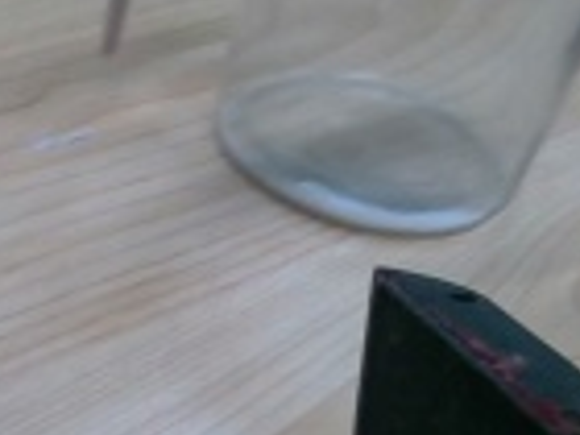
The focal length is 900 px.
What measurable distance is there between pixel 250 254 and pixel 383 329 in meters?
0.105

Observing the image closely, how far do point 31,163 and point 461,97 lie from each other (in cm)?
9.8

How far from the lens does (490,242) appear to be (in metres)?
0.232

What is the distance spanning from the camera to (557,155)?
272 mm

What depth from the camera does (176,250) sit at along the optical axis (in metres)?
0.201

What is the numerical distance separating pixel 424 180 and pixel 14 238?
93mm

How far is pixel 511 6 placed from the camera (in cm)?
19.4

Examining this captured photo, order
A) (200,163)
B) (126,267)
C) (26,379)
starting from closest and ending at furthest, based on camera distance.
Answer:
(26,379) < (126,267) < (200,163)

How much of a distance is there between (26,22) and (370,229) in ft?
0.403

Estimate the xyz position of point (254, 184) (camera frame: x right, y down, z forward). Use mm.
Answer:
(-10, -8, 228)

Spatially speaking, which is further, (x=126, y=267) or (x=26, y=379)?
(x=126, y=267)

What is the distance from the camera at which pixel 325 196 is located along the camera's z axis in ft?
0.720

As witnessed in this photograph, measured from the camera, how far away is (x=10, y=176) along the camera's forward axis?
0.683 ft

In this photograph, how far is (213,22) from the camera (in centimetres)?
29.1

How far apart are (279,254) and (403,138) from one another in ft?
0.119

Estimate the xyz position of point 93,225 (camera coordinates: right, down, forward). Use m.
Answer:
(-0.044, 0.002, 0.201)

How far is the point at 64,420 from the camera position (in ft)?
0.513

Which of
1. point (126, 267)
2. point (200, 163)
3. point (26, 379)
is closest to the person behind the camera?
point (26, 379)

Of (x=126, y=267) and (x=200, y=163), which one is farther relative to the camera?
(x=200, y=163)

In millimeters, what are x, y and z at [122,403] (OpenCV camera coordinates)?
(-31, 34, 163)

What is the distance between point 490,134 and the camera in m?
0.214

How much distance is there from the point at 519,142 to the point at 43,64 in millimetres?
125
